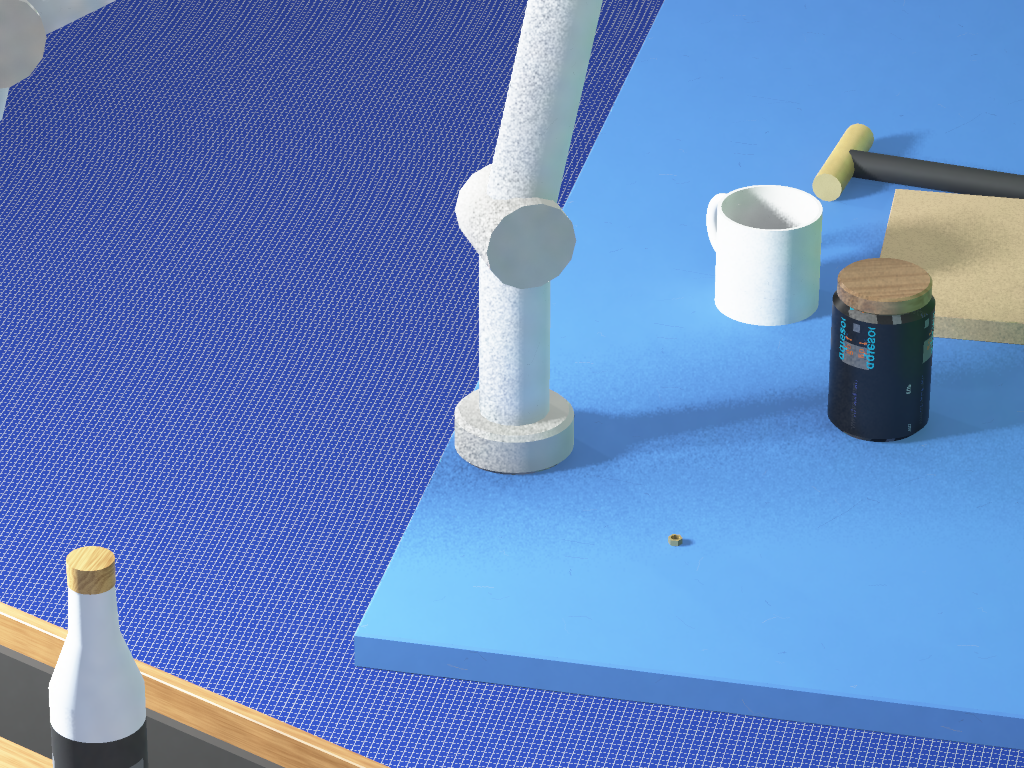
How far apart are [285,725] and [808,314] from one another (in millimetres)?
828

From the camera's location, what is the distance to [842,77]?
4031mm

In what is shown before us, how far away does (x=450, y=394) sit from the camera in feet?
16.46

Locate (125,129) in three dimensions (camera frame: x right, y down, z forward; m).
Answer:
(-0.506, -0.333, 5.649)

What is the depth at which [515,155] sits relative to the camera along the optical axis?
326.6 centimetres

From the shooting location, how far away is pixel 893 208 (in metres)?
3.74

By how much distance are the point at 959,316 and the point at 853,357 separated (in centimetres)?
20.8

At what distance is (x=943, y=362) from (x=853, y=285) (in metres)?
0.19

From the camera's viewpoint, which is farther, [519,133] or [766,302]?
[766,302]

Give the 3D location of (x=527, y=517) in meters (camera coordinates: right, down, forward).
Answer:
(0.012, 0.103, 3.313)

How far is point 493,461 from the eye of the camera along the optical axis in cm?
336.4

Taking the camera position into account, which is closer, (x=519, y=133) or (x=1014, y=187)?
(x=519, y=133)

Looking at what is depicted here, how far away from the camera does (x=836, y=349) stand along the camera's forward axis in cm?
340.1

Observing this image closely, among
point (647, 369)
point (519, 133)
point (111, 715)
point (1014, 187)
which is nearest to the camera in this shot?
point (111, 715)

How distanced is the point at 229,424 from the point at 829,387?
1.63 metres

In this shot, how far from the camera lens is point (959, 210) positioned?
3.74 metres

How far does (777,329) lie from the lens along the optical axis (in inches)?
141.23

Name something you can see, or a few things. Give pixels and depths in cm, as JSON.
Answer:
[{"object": "hammer", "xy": [906, 171], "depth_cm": 381.1}]
